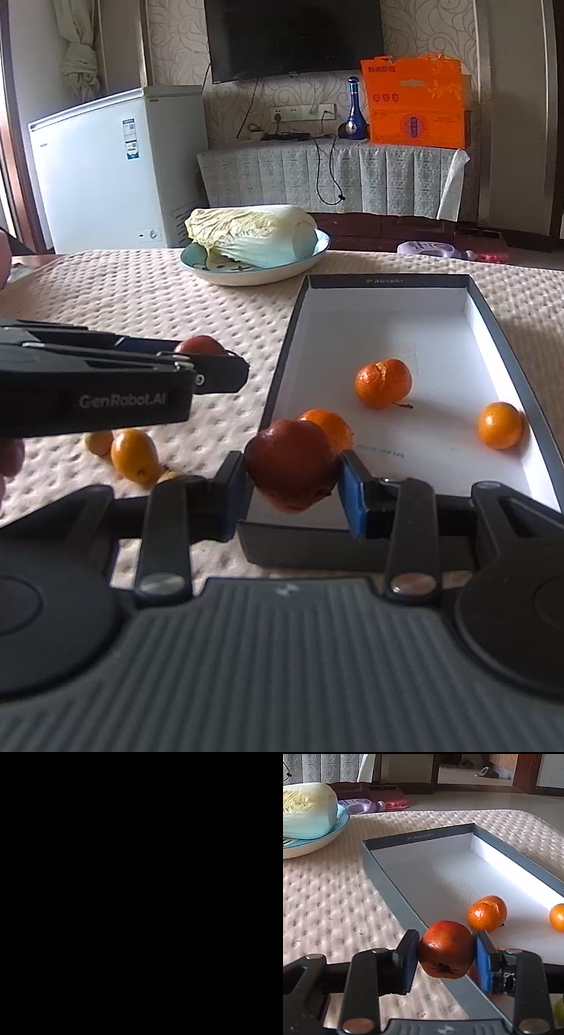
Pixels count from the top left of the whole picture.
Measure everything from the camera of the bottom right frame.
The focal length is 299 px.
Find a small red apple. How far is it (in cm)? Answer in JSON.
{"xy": [446, 955], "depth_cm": 13.7}
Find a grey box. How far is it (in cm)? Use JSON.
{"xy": [392, 892], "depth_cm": 29.0}
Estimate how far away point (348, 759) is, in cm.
157.4
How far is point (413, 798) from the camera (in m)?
2.17
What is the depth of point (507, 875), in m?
0.39
